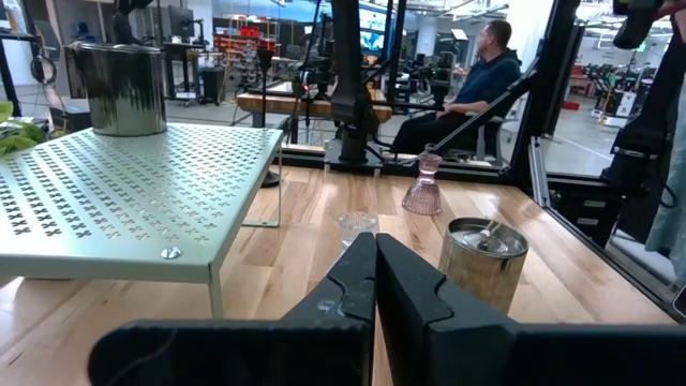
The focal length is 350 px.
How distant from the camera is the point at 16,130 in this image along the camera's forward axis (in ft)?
1.11

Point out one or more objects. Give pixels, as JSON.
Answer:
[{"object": "seated person", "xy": [471, 79]}]

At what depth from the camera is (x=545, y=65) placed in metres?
0.78

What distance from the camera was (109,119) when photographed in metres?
0.36

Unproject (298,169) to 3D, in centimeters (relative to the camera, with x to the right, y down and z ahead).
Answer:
(-10.8, -6.2, 80.1)

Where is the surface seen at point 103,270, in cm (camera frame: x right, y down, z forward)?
(-12.6, 3.8, 17.9)

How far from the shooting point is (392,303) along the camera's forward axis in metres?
0.08

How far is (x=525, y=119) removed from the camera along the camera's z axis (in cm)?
84.1

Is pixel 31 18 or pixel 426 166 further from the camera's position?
pixel 31 18

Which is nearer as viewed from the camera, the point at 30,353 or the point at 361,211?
the point at 30,353

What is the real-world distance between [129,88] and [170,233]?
0.24 meters

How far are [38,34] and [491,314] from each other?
487.5 cm

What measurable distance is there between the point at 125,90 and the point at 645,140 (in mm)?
1098

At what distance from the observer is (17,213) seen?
20.8 centimetres

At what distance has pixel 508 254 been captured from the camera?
0.30 m

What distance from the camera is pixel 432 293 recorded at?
6.8 cm

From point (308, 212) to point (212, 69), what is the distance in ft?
12.56

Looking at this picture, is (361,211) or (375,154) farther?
(375,154)
